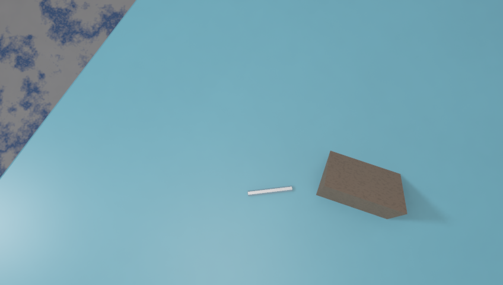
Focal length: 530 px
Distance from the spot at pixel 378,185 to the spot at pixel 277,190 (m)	0.08 m
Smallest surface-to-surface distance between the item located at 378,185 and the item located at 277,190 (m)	0.02 m
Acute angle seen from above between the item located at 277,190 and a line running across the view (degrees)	7 degrees
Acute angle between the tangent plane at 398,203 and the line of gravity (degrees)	32 degrees
